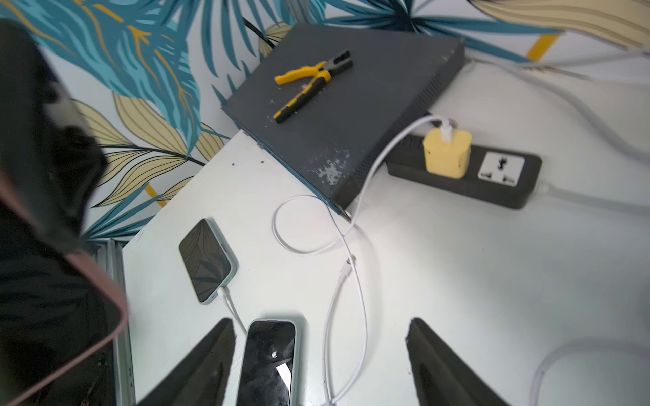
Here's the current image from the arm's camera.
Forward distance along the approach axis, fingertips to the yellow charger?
Something like 17.0 cm.
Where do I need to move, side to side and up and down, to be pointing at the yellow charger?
The offset is 13.1 cm to the right and 2.2 cm up.
